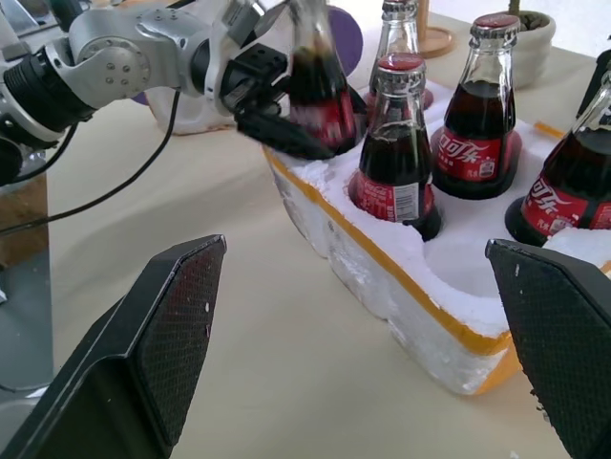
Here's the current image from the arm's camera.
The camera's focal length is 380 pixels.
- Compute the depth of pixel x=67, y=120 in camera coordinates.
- 31.6 centimetres from the camera.
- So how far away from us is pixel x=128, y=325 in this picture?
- 6.1 centimetres, roughly.
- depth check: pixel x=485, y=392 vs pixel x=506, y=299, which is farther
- My answer is pixel x=485, y=392.
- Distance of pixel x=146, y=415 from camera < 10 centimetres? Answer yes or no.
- yes
